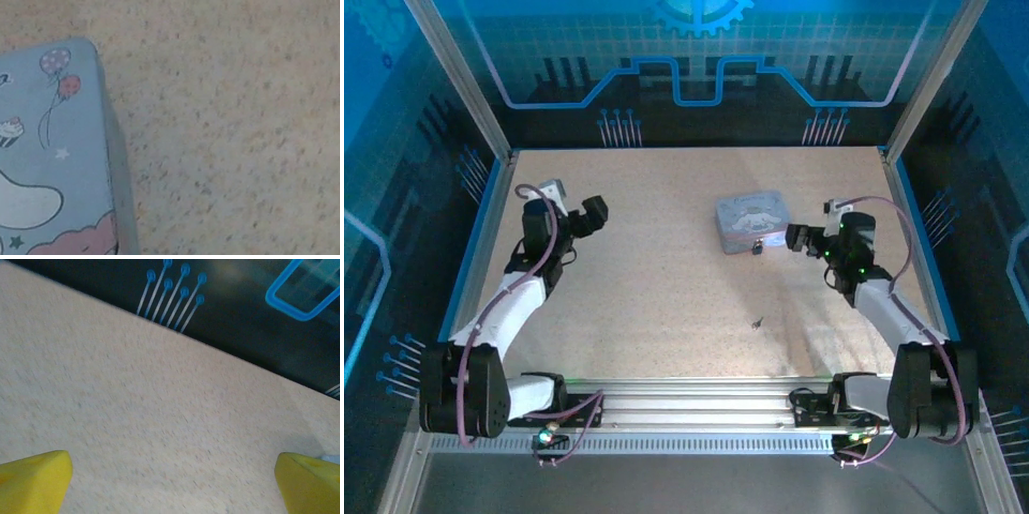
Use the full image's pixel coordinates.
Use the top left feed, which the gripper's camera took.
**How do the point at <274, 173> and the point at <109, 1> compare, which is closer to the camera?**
the point at <274, 173>

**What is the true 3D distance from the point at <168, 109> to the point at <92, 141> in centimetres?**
roughly 10.9 cm

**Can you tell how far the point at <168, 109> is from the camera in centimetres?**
roughly 30.9 cm

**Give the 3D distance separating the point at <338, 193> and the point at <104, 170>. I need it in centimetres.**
roughly 12.9 cm

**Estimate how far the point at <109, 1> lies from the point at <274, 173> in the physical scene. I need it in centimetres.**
roughly 19.1 cm

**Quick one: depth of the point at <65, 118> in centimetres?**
roughly 21.5 cm

